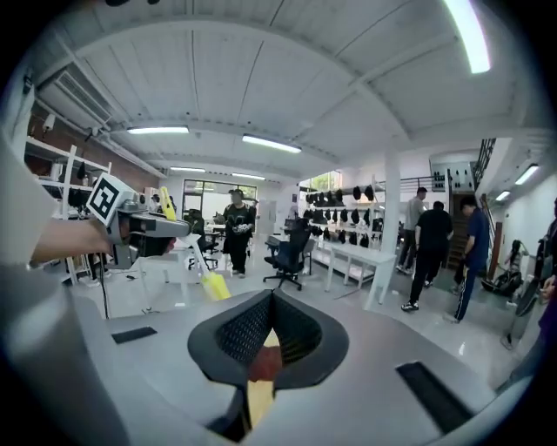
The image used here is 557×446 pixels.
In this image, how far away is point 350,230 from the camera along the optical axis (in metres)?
2.354

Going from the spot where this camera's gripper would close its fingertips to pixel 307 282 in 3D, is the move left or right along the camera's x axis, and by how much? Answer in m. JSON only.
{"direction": "right", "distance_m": 0.586}

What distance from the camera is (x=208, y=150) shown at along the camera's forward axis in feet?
10.468

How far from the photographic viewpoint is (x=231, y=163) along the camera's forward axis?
153.46 inches

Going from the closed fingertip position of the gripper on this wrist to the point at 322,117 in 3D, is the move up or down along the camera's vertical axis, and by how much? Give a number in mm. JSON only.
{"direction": "up", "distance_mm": 1868}

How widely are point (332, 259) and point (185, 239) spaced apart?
82.99 inches

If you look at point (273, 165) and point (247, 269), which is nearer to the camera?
point (247, 269)

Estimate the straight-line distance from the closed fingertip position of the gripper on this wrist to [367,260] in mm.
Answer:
1766

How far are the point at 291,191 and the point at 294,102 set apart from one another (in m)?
3.716

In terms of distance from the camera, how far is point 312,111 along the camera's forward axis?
171.3 cm

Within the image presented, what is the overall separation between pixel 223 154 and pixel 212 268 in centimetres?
317.2

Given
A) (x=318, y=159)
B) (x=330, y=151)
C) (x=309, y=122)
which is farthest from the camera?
(x=318, y=159)

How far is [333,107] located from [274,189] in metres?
3.776

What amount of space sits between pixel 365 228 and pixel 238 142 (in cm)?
335.3

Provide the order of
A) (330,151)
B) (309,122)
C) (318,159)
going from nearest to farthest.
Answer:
(309,122)
(330,151)
(318,159)

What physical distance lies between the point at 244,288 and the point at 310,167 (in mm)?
4060

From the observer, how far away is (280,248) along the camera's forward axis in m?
2.630

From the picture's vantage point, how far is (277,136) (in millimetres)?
2580

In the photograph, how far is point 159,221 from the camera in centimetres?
16.3

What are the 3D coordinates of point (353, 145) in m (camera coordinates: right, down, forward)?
(1.747, -1.779, 2.460)

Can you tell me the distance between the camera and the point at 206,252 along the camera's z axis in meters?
2.903

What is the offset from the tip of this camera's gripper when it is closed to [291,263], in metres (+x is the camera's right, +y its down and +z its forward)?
(0.225, 0.527, 1.770)

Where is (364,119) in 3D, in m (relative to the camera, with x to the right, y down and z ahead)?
(1.473, -1.745, 1.618)

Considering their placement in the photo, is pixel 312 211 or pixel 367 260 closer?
pixel 367 260

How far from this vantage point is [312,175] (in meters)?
4.454

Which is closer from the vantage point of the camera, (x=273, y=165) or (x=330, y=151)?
(x=330, y=151)

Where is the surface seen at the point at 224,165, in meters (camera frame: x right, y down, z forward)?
(-1.657, -1.845, 3.835)
